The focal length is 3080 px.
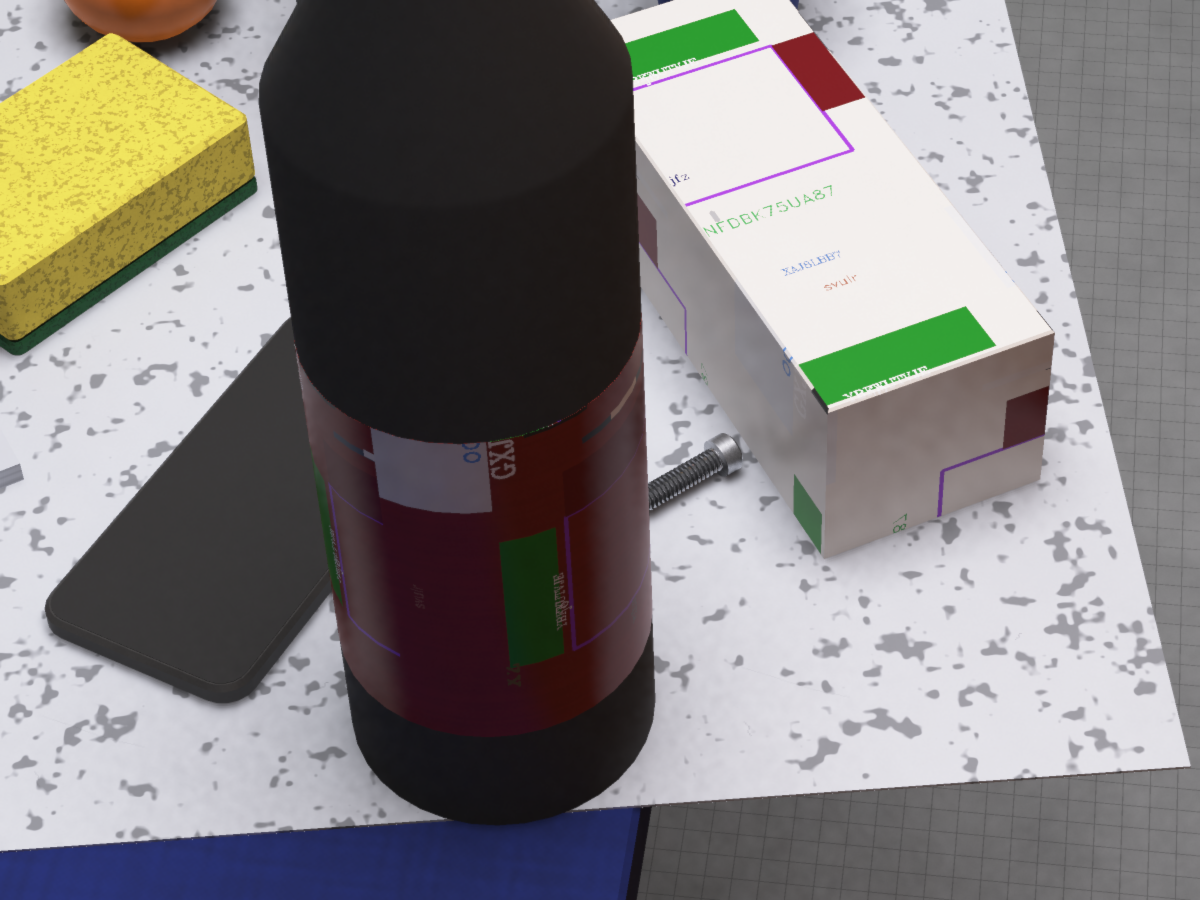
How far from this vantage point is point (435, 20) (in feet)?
2.225

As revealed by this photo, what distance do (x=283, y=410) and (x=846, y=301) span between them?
183mm

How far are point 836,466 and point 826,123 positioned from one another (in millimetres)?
126

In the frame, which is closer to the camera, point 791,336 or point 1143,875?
point 791,336

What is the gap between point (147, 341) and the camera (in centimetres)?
99.9

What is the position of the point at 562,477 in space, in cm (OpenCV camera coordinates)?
(-0.9, 0.7, 76.7)

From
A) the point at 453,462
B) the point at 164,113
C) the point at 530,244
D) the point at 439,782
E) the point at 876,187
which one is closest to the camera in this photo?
the point at 530,244

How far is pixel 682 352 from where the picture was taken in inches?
38.84

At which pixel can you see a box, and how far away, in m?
(825, 278), 0.914 m

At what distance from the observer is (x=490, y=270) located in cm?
70.8

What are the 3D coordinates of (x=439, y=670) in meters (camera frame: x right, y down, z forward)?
(-0.042, 0.058, 0.814)

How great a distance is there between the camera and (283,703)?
89.3 centimetres

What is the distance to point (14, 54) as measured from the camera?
3.617 ft

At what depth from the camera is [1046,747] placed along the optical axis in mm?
872

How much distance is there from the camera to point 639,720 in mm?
867

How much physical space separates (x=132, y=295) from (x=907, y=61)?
0.284m

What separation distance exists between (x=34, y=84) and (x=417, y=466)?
0.341 meters

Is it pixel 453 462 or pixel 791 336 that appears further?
pixel 791 336
